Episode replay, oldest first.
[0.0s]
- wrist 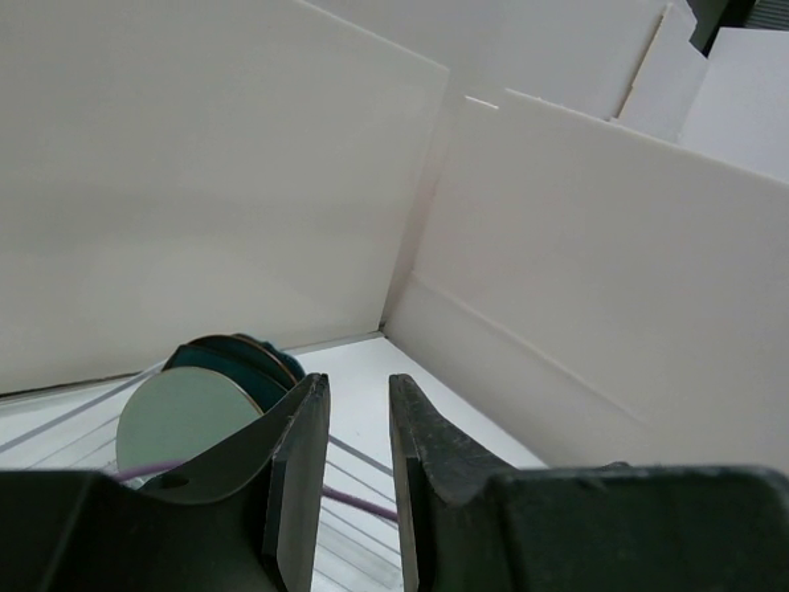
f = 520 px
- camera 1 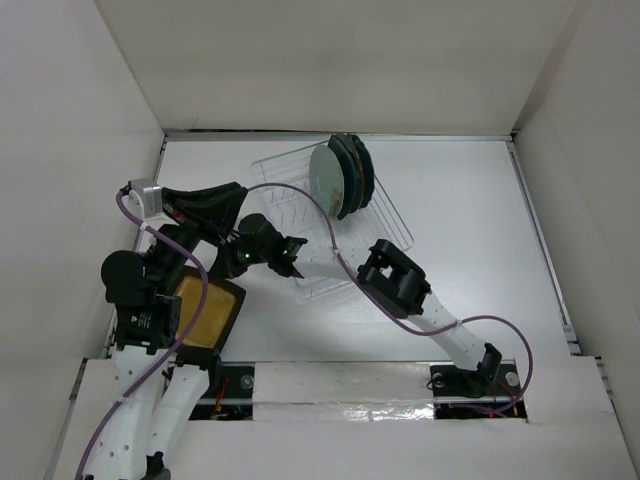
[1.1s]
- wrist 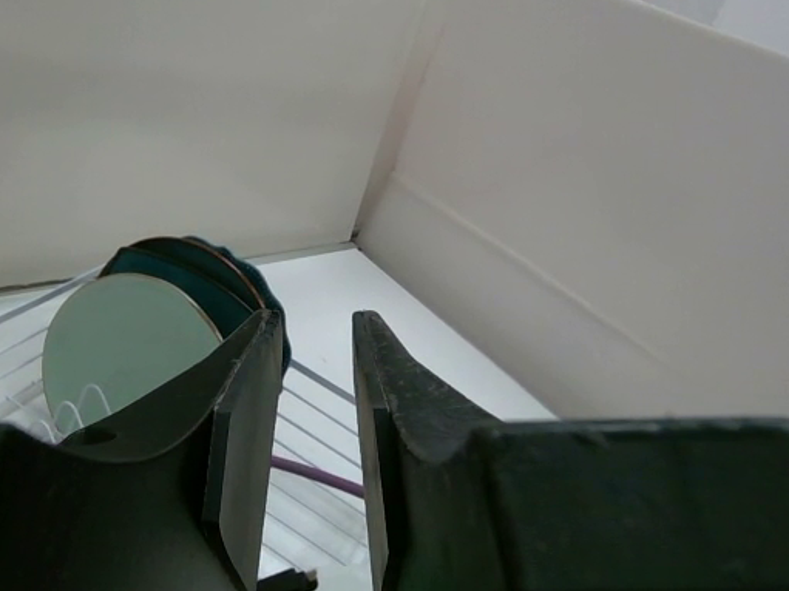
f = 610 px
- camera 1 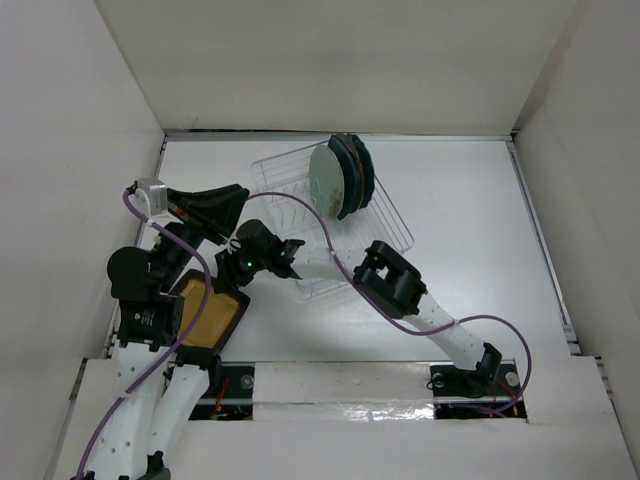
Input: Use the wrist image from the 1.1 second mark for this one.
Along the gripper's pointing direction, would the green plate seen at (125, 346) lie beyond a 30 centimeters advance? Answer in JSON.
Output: {"value": false}
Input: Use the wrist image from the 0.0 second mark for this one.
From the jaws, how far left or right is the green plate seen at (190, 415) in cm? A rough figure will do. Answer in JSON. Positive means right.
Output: {"right_cm": -19}
